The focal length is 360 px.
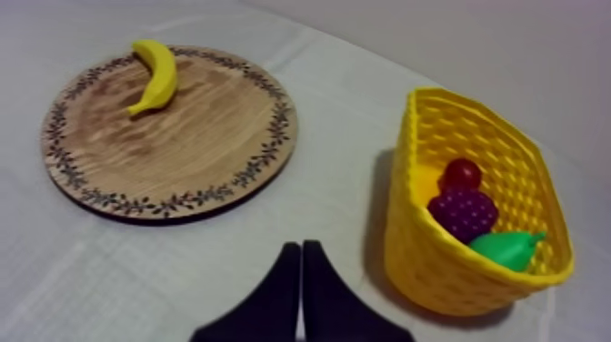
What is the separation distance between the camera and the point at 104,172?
0.30 m

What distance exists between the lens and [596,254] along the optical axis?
407 mm

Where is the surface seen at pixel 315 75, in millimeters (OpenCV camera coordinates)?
(-1, -143, 511)

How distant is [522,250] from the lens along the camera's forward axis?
0.26 meters

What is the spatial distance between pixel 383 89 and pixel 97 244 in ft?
1.46

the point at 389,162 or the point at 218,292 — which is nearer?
the point at 218,292

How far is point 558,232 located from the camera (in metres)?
0.28

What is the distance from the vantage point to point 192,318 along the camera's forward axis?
239 millimetres

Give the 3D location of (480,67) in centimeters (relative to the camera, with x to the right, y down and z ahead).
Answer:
(29.5, -18.8, 56.4)

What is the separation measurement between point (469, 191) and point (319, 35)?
1.363 feet

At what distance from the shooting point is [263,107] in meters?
0.42

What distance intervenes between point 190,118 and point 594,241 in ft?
2.00

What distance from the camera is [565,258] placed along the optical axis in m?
0.25

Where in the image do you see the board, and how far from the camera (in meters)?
[182,136], 0.362 meters

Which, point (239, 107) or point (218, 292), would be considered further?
point (239, 107)

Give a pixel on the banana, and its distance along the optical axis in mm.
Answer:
[156, 76], 379 mm

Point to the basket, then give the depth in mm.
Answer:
[428, 265], 241 mm

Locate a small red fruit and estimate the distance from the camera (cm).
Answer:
(462,173), 38.1 cm

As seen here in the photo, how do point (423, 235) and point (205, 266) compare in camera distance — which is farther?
point (205, 266)

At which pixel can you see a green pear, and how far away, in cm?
[505, 247], 26.4 cm

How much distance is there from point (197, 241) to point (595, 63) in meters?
0.68

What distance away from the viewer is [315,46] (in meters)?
0.58
